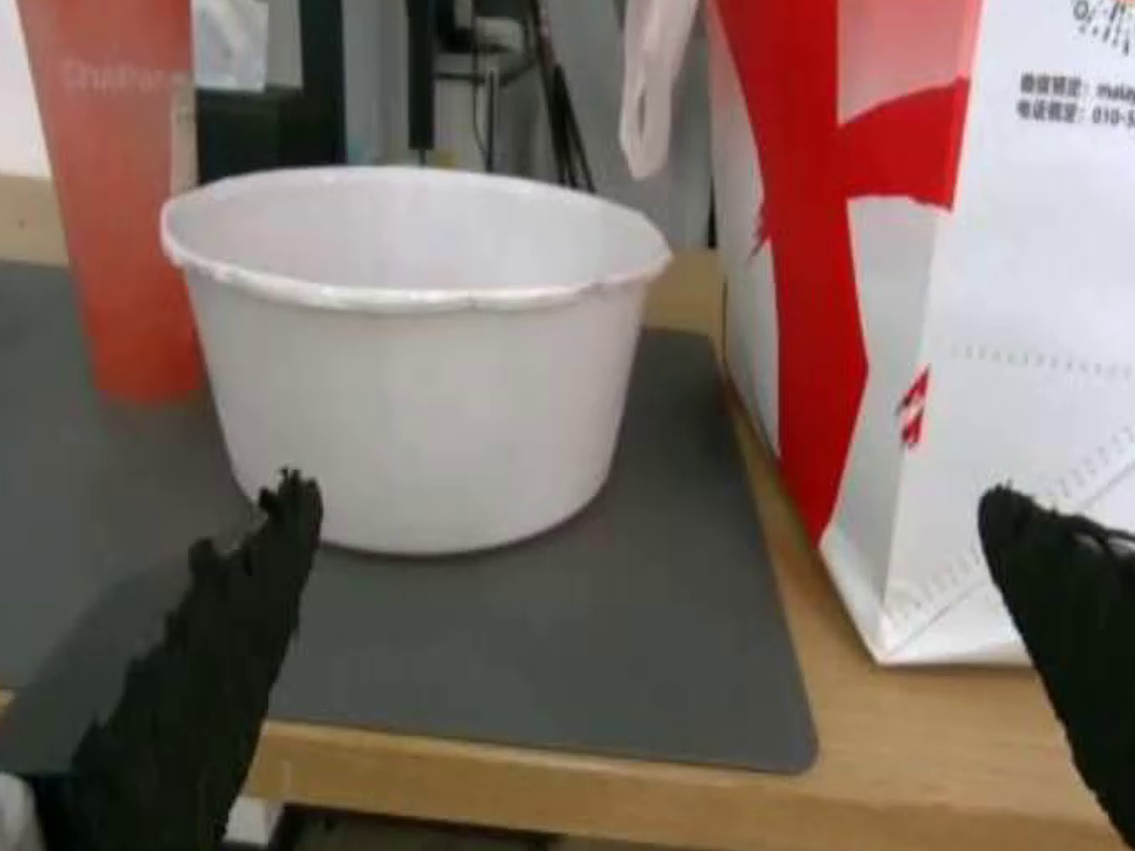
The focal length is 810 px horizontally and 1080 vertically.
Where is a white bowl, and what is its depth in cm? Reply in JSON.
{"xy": [419, 332], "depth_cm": 29.3}
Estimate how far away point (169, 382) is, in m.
0.44
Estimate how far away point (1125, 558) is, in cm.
9.8
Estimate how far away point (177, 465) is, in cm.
39.1
